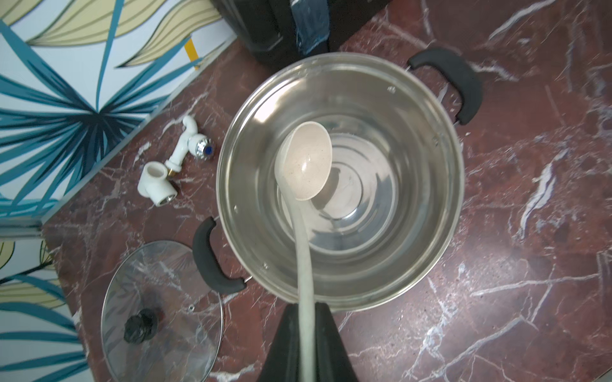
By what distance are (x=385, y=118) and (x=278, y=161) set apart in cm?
15.6

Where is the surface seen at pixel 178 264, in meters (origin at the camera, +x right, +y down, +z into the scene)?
(-0.224, 0.123, 0.378)

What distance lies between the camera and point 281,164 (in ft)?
0.741

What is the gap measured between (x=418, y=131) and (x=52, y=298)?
2.453 ft

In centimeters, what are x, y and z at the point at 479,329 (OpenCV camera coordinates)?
(22.8, 17.1, 28.0)

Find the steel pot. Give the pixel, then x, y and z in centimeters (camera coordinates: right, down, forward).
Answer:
[440,185], at (14.1, -0.4, 22.4)

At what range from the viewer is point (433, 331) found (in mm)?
290

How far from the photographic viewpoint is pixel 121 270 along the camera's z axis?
40.0 cm

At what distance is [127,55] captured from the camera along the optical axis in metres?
0.365

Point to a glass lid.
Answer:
[166,297]

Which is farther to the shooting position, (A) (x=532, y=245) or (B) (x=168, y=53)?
(B) (x=168, y=53)

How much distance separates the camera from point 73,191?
47.2cm

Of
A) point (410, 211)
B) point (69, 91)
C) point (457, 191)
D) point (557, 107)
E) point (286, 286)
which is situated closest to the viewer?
point (457, 191)

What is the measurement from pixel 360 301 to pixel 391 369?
0.548 feet

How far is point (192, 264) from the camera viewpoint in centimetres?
37.2

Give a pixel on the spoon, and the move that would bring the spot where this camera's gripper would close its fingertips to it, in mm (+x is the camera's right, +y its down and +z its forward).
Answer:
(305, 162), offset (-1, -82, 166)

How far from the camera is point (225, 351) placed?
342 mm

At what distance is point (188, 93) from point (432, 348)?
57.1 centimetres

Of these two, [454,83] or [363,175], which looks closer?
[454,83]

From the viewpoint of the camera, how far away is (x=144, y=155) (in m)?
0.428
